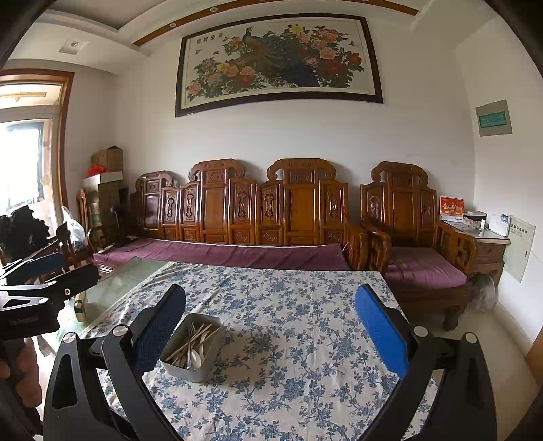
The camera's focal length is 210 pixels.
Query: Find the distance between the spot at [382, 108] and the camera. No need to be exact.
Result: About 50 inches from the camera.
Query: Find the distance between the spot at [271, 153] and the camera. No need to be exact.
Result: About 61 inches from the camera.
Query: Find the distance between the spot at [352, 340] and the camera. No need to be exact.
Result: About 19 inches from the camera.
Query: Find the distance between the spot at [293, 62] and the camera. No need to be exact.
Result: About 50 inches from the camera.
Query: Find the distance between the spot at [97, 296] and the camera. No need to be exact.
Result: About 26 inches from the camera.
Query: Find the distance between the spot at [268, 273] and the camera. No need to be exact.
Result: About 36 inches from the camera.
